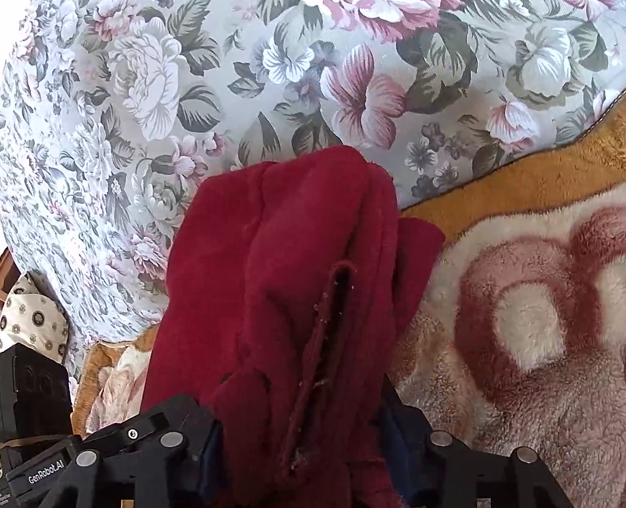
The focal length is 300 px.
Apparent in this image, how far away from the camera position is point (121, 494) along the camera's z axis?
4.9 cm

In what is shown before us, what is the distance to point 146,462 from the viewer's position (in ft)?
0.179

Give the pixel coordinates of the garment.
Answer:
(297, 299)

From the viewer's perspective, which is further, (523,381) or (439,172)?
(439,172)

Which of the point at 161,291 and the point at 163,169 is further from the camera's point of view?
the point at 161,291

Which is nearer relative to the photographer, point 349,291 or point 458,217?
point 349,291

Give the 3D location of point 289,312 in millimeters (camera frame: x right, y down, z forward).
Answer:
(-8, 20, 102)

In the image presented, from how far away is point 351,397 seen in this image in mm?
87

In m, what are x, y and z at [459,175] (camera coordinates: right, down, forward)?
(0.101, -0.058, 0.189)

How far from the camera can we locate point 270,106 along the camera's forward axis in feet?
0.671

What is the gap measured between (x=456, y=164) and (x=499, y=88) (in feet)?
0.211

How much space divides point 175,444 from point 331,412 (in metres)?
0.048

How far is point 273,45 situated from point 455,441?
0.247 meters

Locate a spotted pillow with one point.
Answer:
[28,319]

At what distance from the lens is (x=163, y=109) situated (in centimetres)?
24.0

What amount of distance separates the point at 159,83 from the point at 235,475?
0.308 metres

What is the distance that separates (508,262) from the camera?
129mm

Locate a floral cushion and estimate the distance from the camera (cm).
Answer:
(248, 65), 19.6 cm

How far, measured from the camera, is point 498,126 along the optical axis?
0.522 ft

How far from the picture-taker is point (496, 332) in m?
0.111
